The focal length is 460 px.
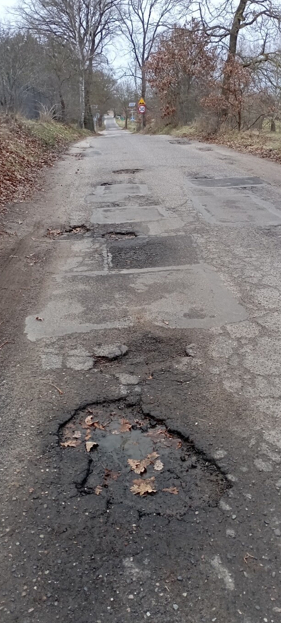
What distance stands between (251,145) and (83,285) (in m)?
13.1

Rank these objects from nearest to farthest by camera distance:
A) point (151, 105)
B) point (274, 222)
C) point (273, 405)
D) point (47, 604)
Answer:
point (47, 604)
point (273, 405)
point (274, 222)
point (151, 105)

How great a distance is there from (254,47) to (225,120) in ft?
10.4

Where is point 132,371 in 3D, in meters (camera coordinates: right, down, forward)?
(-0.06, 0.44, 3.36)

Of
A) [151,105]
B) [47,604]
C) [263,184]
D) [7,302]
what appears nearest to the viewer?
[47,604]

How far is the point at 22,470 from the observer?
2.50 meters

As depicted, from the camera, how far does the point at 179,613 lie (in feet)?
5.94

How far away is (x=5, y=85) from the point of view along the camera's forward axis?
14.7 m

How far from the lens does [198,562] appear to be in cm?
200

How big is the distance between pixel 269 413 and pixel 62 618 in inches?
64.4

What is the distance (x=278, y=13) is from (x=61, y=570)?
75.8 ft

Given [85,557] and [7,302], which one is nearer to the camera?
[85,557]

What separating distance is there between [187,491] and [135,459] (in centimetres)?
37

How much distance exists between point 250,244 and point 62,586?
4.71 meters

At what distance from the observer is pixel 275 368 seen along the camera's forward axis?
3.31 m

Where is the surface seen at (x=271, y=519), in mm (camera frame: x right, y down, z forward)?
(616, 979, 2177)

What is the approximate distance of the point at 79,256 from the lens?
18.6ft

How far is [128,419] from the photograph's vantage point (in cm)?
290

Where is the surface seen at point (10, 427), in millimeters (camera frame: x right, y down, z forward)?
(-794, 708, 2830)

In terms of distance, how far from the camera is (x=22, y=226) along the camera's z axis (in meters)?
6.88

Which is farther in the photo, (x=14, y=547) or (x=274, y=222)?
(x=274, y=222)

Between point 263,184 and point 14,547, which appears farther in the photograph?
point 263,184

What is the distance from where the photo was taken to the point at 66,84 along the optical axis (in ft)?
85.4
